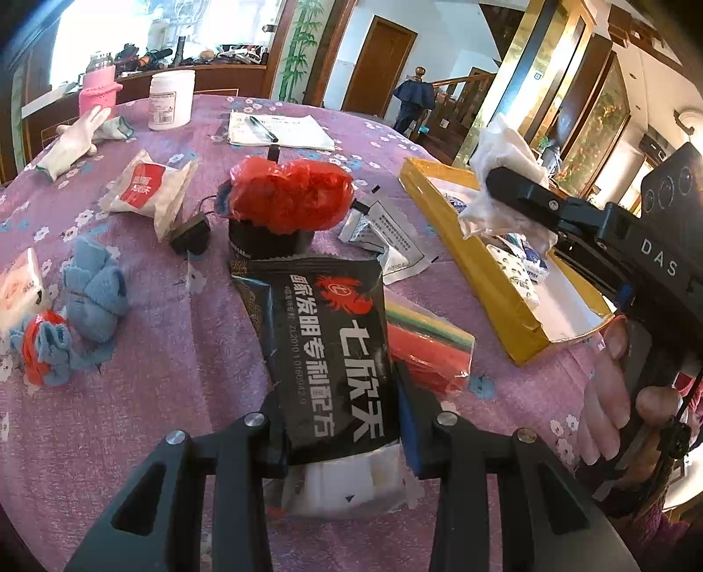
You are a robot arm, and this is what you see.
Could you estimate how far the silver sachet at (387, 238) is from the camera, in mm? 233 mm
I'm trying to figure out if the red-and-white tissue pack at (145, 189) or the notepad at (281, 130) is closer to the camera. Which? the red-and-white tissue pack
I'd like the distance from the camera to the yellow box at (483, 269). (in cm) 22.9 cm
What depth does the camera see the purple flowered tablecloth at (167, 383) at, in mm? 115 mm
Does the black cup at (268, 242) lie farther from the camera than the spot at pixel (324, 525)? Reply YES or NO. YES
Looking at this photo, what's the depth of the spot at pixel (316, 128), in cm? 43.8 cm
